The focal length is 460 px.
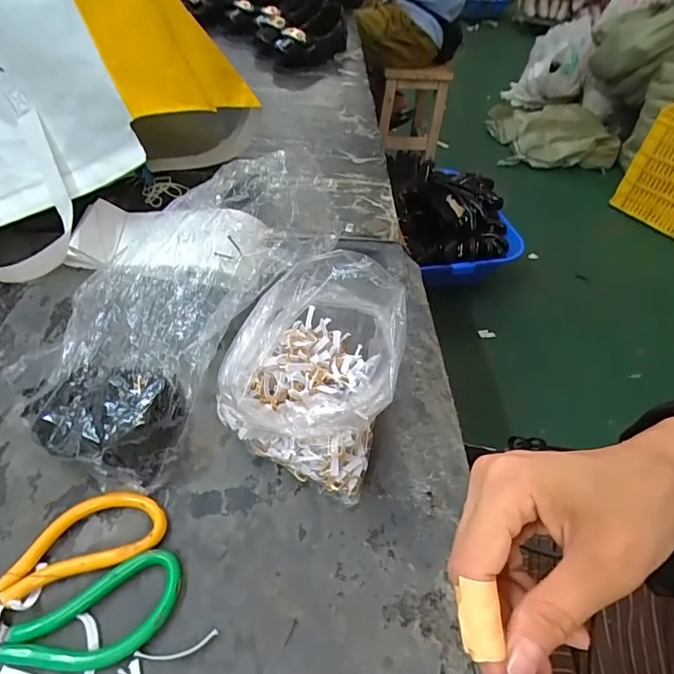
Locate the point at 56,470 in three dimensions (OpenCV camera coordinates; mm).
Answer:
(-216, 103, 352)

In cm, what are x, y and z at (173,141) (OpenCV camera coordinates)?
(-23.4, -28.0, 65.5)

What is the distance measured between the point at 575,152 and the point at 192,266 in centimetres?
218.1

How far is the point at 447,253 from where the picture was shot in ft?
4.420

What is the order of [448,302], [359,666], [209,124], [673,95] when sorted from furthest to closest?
[673,95]
[448,302]
[209,124]
[359,666]

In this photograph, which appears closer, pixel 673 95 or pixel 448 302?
pixel 448 302

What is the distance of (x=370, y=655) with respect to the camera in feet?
0.939

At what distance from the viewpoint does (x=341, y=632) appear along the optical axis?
0.293 m

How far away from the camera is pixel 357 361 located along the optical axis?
0.386 metres

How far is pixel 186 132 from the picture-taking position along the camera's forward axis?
0.638 metres

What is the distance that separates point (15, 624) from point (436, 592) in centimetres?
26.7

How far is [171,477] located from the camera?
1.162 ft

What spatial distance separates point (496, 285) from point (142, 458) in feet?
4.630

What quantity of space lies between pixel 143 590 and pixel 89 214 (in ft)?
1.214

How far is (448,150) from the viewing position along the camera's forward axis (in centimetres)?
226.2

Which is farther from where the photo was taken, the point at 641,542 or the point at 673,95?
the point at 673,95

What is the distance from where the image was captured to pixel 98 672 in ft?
0.888

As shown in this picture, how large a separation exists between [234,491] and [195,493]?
2.9 centimetres

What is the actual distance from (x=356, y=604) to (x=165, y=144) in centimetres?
63.3

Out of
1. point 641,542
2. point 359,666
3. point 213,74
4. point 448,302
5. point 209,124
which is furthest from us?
point 448,302

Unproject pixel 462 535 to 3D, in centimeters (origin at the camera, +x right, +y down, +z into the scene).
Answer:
(5.2, 8.3, 19.1)

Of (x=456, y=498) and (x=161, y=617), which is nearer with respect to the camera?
(x=161, y=617)

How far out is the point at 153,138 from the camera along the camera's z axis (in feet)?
2.139
